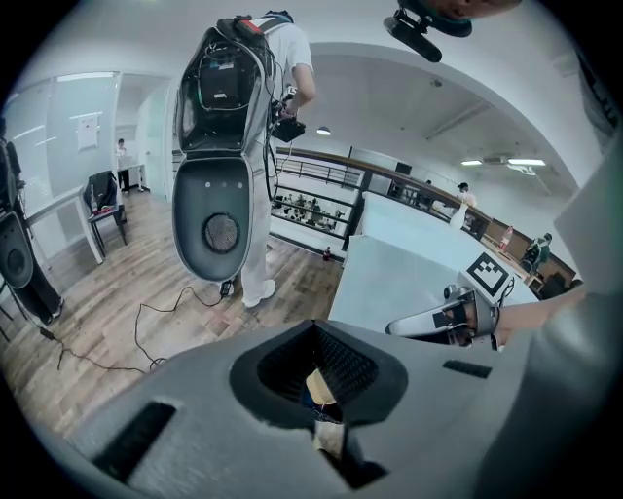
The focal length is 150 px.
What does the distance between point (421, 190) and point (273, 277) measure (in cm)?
148.0

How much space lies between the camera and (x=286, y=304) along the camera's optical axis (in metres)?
0.985

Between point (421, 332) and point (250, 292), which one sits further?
point (250, 292)

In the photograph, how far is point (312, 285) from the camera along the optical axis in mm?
1195

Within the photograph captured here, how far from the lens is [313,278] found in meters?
1.264

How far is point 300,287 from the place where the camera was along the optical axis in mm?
1141

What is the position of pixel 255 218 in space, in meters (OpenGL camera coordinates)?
(-0.243, 0.129, -0.611)

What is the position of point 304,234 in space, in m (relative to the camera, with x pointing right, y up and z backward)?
(-0.084, 0.166, -1.732)

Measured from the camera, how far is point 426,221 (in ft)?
2.229

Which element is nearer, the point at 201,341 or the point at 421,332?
the point at 421,332

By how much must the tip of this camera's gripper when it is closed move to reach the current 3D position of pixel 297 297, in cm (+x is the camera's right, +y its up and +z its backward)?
(-11.1, -31.2, -94.4)

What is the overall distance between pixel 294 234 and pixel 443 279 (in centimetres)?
155.3

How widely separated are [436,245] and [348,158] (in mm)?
1145

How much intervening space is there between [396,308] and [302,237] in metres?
1.417

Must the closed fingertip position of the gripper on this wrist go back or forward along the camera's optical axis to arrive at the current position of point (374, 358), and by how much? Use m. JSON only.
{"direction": "back", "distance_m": 0.053}

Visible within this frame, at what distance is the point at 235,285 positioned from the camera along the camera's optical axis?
3.317ft

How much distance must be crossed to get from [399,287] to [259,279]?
27.86 inches

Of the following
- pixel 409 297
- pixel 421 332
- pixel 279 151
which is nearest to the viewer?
pixel 421 332

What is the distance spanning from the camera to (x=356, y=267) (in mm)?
341

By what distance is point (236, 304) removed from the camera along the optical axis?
2.891 feet

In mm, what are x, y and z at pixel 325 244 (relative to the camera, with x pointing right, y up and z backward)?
(158, 47, -1608)

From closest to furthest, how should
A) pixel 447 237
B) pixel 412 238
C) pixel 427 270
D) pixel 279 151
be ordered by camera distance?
pixel 427 270, pixel 412 238, pixel 447 237, pixel 279 151

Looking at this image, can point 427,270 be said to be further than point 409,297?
No

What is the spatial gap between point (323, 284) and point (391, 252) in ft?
3.201

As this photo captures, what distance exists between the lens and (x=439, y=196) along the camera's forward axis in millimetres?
1001

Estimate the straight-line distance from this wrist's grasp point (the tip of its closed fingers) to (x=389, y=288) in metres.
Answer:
0.292

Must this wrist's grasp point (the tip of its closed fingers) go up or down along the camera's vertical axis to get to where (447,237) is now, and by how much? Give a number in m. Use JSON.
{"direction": "up", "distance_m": 0.102}
